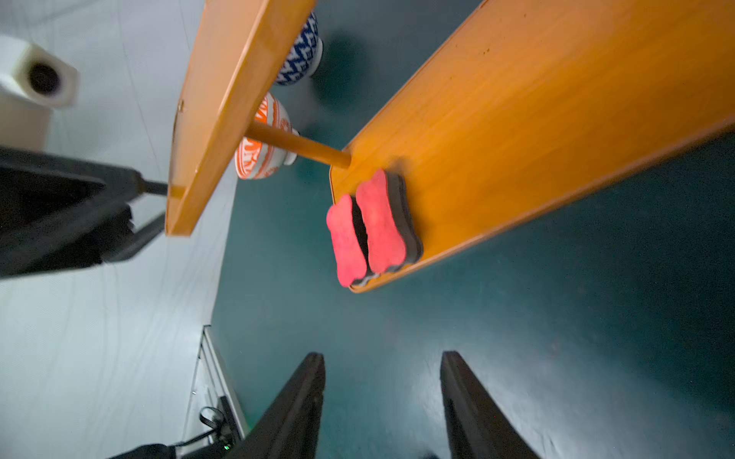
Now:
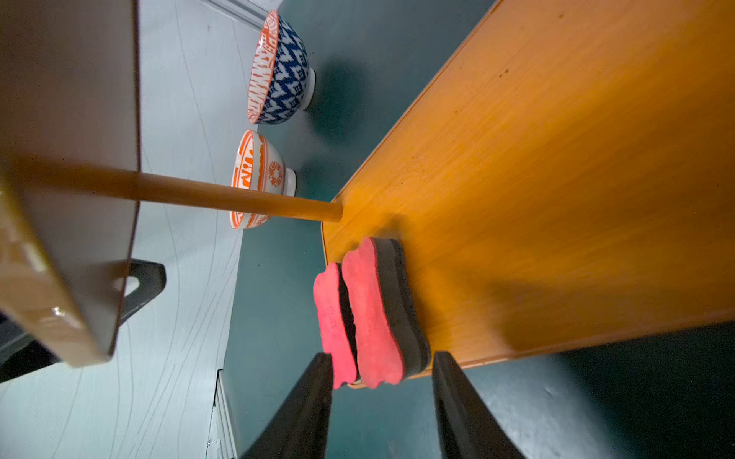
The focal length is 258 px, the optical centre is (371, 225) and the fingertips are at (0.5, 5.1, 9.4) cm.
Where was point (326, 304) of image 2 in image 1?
[339, 227]
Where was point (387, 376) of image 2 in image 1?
[393, 261]
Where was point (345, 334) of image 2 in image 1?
[358, 244]
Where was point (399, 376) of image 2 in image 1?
[402, 258]
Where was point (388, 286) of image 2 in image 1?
[394, 203]
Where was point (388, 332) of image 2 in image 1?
[396, 231]
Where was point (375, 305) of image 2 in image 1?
[385, 215]
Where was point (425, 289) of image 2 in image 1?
[421, 206]
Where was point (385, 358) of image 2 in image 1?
[392, 250]
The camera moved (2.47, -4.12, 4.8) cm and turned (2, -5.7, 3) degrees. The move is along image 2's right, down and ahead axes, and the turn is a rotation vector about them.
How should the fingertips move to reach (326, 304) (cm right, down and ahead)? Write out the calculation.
Same point in image 1: (339, 227)
Lens distortion: small
Corrected for the turn = (339, 227) rotated by (-2, 5.7, -3) degrees = (365, 237)
Disparity in y = 237 - 304 = -67 px
Pixels from centre = 237 - 225 = 12 px
Depth = (focal length * move down - pixels from centre * move ahead) / disparity = (258 * (-4.12) - 12 * 4.8) / (-67) = (-1062.96 - 57.6) / (-67) = -1120.56 / (-67) = 16.7 cm
Right of the camera ~ -2.9 cm
Down from the camera ~ 4.8 cm
From the fingertips = (right, down, depth) - fingertips = (-2.9, 4.8, 16.7) - (0.5, 5.1, 9.4) = (-3.4, -0.3, 7.3) cm
Would the fingertips close on that exact spot? no
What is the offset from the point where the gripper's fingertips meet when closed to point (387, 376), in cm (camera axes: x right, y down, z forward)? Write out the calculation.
Same point in image 1: (393, 261)
Lens distortion: small
Corrected for the turn = (393, 261) rotated by (-2, 5.7, -3) degrees = (421, 269)
Disparity in y = 269 - 376 = -107 px
Pixels from centre = 269 - 225 = 44 px
Depth = (focal length * move down - pixels from centre * move ahead) / disparity = (258 * (-4.12) - 44 * 4.8) / (-107) = (-1062.96 - 211.2) / (-107) = -1274.16 / (-107) = 11.9 cm
Right of the camera ~ 0.7 cm
Down from the camera ~ 6.5 cm
From the fingertips = (right, down, depth) - fingertips = (0.7, 6.5, 11.9) - (0.5, 5.1, 9.4) = (0.2, 1.4, 2.5) cm
Would the fingertips close on that exact spot? no
